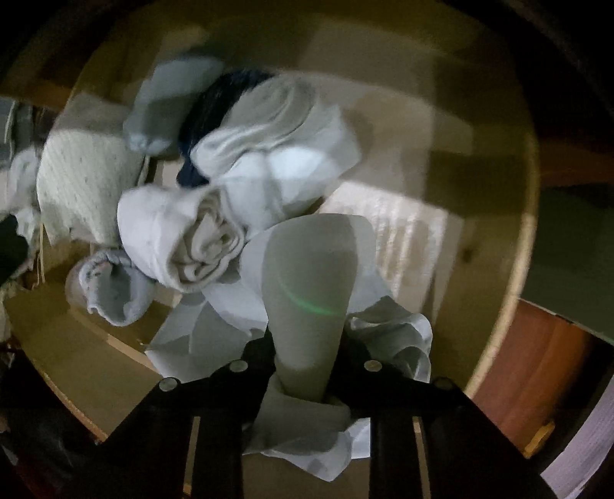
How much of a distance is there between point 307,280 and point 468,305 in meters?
0.11

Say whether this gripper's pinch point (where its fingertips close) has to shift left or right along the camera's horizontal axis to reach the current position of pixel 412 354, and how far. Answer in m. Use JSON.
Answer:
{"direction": "right", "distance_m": 0.053}

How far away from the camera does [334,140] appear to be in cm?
11.3

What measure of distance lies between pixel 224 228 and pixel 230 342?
71 mm

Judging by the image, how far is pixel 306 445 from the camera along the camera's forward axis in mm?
66

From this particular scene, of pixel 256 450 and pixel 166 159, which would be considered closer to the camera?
pixel 256 450

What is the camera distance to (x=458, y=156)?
140 millimetres

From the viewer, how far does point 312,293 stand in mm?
100

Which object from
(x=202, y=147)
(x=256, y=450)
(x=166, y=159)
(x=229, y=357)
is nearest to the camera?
(x=256, y=450)

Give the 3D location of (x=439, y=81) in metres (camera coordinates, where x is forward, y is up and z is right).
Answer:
(0.130, 0.149, 0.110)

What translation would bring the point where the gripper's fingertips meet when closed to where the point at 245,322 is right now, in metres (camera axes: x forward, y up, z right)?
(0.011, -0.001, -0.039)

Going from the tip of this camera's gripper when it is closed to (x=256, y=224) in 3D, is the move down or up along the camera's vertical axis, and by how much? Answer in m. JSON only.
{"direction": "up", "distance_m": 0.056}

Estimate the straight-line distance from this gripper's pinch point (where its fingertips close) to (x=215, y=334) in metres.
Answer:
0.06

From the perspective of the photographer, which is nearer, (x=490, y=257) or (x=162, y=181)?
(x=490, y=257)

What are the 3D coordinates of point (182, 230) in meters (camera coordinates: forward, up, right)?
(0.098, 0.014, -0.058)

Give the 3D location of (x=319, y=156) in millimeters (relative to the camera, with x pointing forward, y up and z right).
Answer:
(115, 54, 7)

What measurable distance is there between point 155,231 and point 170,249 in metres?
0.01

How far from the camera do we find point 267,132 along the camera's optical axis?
3.93 inches

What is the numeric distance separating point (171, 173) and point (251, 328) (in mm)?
135

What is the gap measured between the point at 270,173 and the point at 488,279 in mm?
140

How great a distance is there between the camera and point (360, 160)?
0.15m

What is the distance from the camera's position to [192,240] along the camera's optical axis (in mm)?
103

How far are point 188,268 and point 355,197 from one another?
11.1 centimetres

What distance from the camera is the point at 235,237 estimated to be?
120mm

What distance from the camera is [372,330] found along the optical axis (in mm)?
121

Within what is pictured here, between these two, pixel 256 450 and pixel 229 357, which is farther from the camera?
pixel 229 357

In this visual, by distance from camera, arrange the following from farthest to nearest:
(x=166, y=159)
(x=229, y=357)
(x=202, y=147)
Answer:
1. (x=166, y=159)
2. (x=229, y=357)
3. (x=202, y=147)
